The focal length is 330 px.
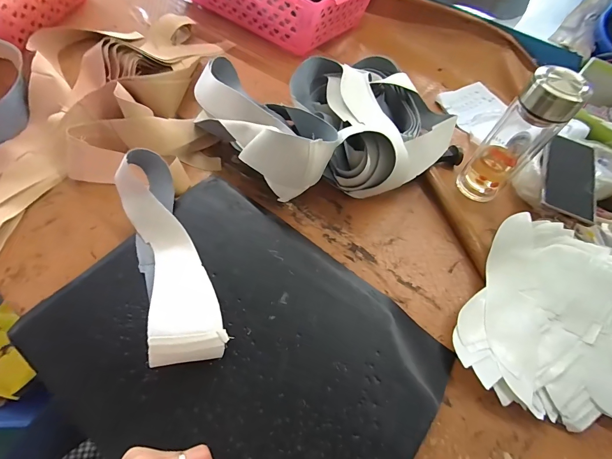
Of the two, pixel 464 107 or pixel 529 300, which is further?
pixel 464 107

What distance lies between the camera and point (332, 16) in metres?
0.649

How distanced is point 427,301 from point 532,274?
0.143 m

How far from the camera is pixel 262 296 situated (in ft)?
1.328

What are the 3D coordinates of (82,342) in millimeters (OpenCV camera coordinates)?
(-257, 130, 376)

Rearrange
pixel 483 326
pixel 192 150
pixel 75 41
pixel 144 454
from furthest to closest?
pixel 75 41
pixel 192 150
pixel 483 326
pixel 144 454

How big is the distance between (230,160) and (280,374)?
1.118 feet

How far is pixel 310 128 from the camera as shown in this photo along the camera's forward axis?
0.513 meters

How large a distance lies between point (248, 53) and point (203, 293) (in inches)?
21.31

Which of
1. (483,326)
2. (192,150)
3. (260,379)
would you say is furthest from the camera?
(192,150)

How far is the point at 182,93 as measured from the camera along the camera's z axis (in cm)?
56.9

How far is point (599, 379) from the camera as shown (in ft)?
1.248

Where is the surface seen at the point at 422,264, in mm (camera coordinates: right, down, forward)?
(166, 50, 466)

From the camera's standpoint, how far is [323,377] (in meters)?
0.363

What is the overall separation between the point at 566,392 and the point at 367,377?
22.9 cm

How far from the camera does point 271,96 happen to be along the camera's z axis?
61.8cm

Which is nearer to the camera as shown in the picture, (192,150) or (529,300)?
(529,300)

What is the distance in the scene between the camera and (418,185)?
1.787 ft

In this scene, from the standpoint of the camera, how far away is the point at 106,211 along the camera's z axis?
0.475 metres

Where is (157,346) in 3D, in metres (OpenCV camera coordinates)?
(-0.141, 0.111, 0.310)

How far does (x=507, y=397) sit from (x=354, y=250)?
0.797ft

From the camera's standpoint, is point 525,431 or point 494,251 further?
point 494,251

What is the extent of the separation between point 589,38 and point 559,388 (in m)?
0.714
